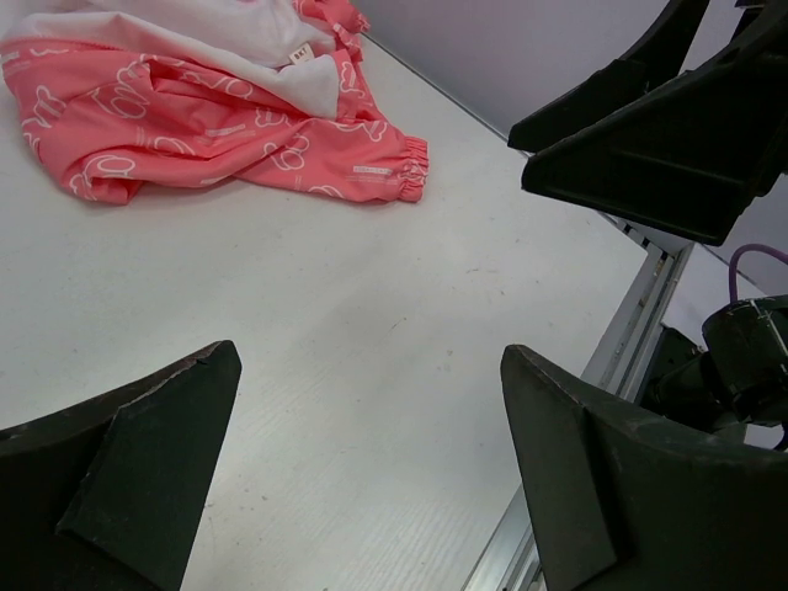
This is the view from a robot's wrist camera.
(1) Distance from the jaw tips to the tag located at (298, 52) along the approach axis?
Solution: 399 millimetres.
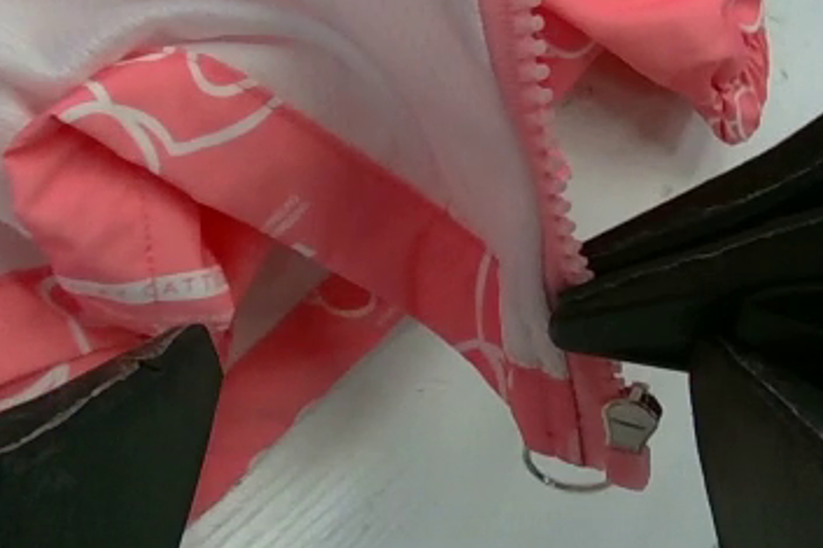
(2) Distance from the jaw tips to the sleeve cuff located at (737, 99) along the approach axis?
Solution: 163 millimetres.
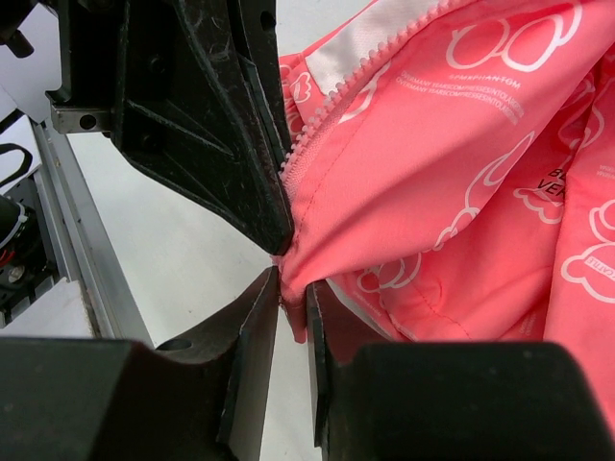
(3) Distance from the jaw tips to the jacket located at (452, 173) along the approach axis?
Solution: 21 millimetres.
